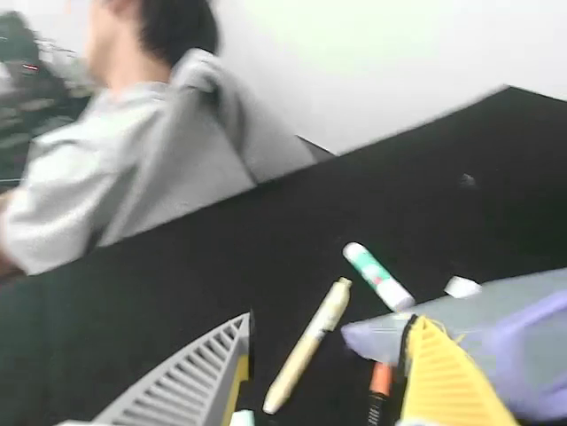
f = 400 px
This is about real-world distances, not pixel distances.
distance from the spot at pixel (42, 389) to the spot at pixel (75, 297) is roughly 3.9 inches
distance from the spot at pixel (141, 365) to the spot at pixel (386, 252) is roughly 9.6 inches
distance from the spot at pixel (260, 295) to the spot at pixel (410, 251) is roughly 5.9 inches
The picture puts the spot at pixel (373, 275) at a depth of 14.4 inches.
The spot at pixel (141, 365) is at a depth of 13.3 inches.
